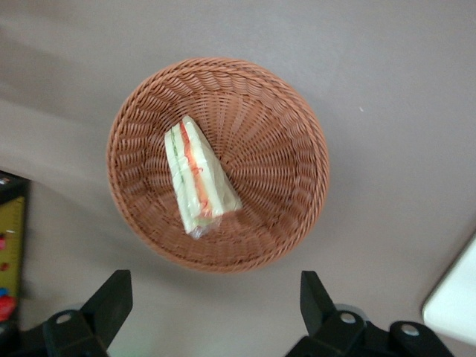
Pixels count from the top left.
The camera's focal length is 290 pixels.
In the pointing direction, the distance still to close between the jaws and the sandwich located at (x=197, y=179) is 17.9 cm.
To reach the sandwich located at (x=197, y=179), the hand has to go left.
Seen from the hand camera, aiming at the sandwich located at (x=197, y=179) calls for a shift up.
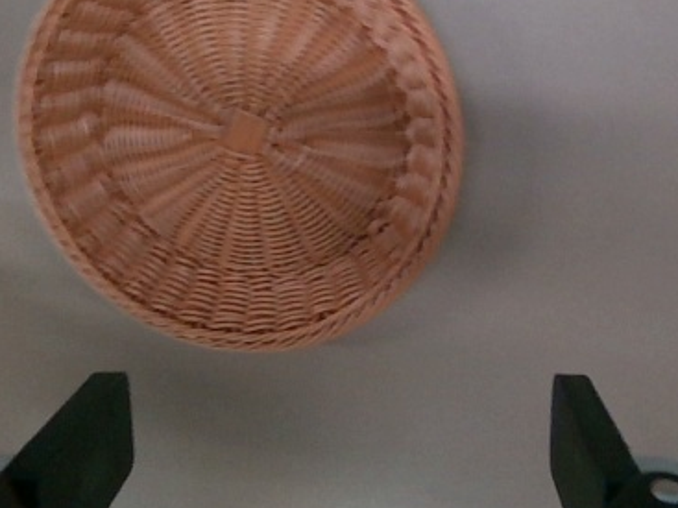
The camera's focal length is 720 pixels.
In the pointing direction, the distance still to close between the jaws and the basket located at (x=239, y=128) is 34.7 cm.
To reach the basket located at (x=239, y=128), the hand has to go left.
Seen from the hand camera, aiming at the basket located at (x=239, y=128) calls for a shift up.
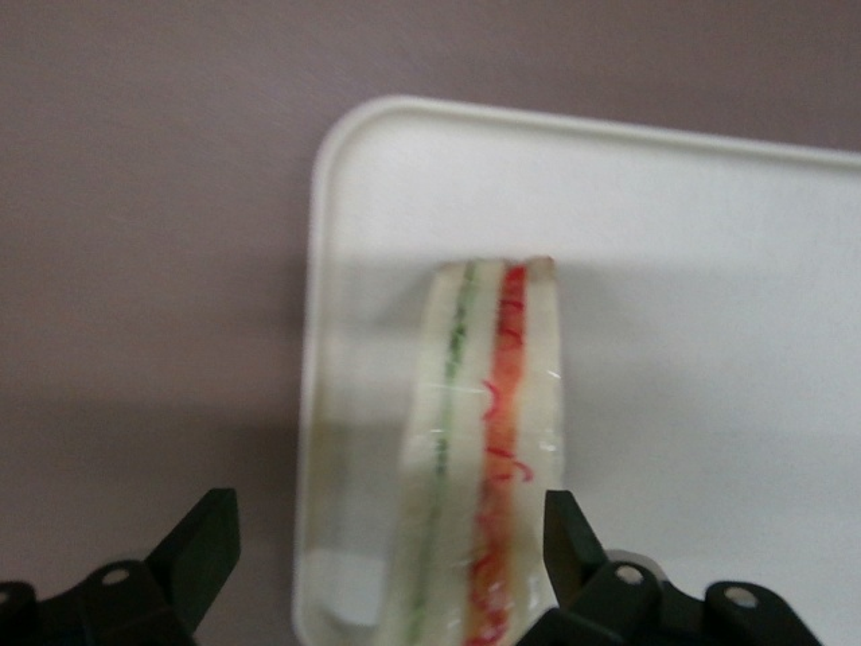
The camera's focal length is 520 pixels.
In the pointing direction, the distance still to close between the jaws and the cream tray located at (x=700, y=269) is 6.8 cm.
To reach the cream tray located at (x=700, y=269), the hand has to go right.
Seen from the hand camera, aiming at the cream tray located at (x=700, y=269) calls for a shift up.
